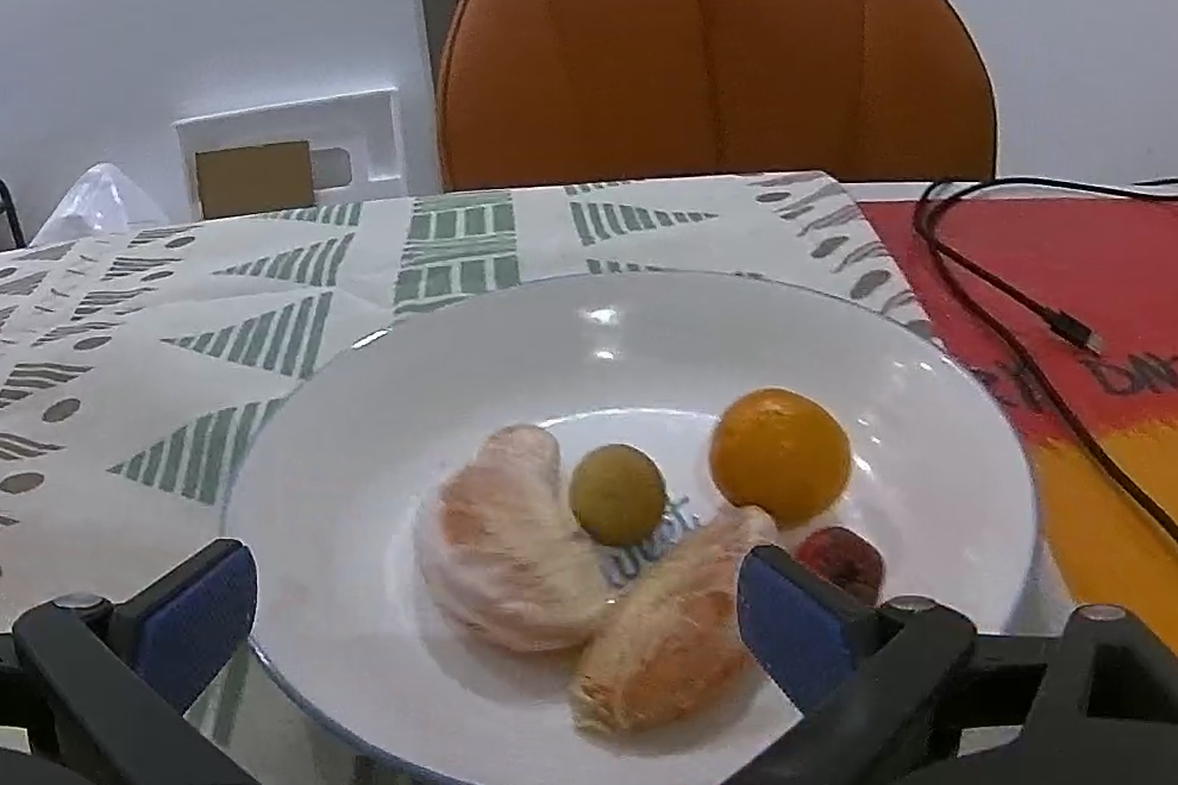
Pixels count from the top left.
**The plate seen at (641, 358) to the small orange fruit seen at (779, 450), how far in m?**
0.081 meters

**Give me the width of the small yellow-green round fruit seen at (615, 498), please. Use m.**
0.027 meters

